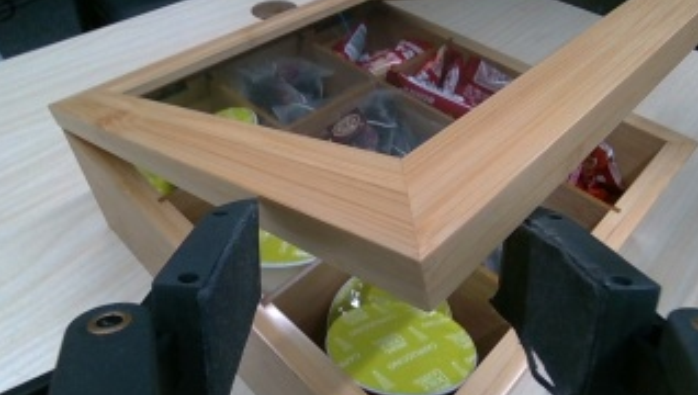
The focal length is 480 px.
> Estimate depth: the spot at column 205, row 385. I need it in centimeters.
Around 7.0 centimeters
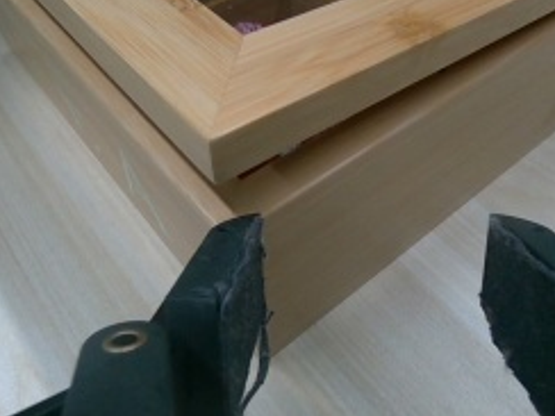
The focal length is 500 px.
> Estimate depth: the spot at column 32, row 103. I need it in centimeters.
Around 25.6 centimeters
